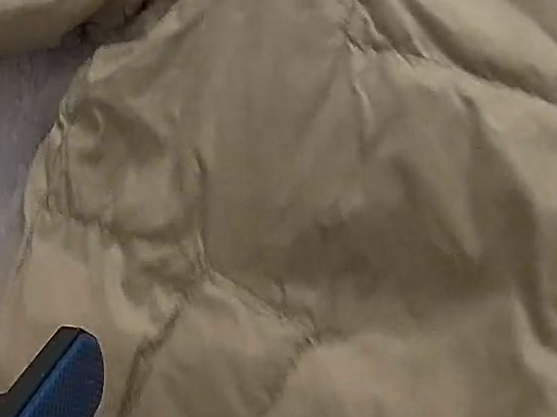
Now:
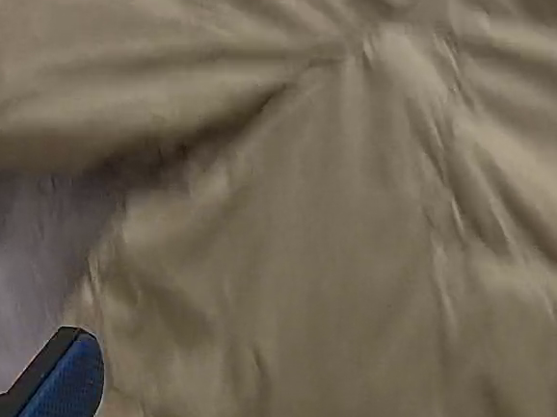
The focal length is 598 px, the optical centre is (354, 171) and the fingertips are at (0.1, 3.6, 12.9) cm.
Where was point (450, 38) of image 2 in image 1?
out of view
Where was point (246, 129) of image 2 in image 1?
out of view
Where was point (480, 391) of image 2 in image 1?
[394, 170]
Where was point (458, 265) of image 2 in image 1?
[373, 66]
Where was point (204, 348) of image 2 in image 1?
[155, 159]
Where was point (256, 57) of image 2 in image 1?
out of view
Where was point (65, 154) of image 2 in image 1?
[41, 26]
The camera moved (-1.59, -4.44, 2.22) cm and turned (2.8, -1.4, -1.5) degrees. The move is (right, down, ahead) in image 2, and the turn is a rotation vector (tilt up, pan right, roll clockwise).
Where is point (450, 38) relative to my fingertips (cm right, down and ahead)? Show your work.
Same point in image 1: out of view, so can't triangulate
Depth by eye ≈ 16.7 cm
Right of the camera = (x − centre x) × depth / focal length = (450 − 354) × 16.7 / 598 = 2.7 cm
Down from the camera = (y − centre y) × depth / focal length = (38 − 171) × 16.7 / 598 = -3.7 cm
Offset = (right, down, depth) − fingertips = (2.7, -3.7, 16.7) − (0.1, 3.6, 12.9) = (2.6, -7.3, 3.8) cm
Between the fingers? no
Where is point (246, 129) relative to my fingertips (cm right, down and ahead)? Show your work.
Same point in image 1: out of view, so can't triangulate
Depth by eye ≈ 17.3 cm
Right of the camera = (x − centre x) × depth / focal length = (246 − 354) × 17.3 / 598 = -3.1 cm
Down from the camera = (y − centre y) × depth / focal length = (129 − 171) × 17.3 / 598 = -1.2 cm
Offset = (right, down, depth) − fingertips = (-3.1, -1.2, 17.3) − (0.1, 3.6, 12.9) = (-3.2, -4.8, 4.4) cm
Between the fingers? no
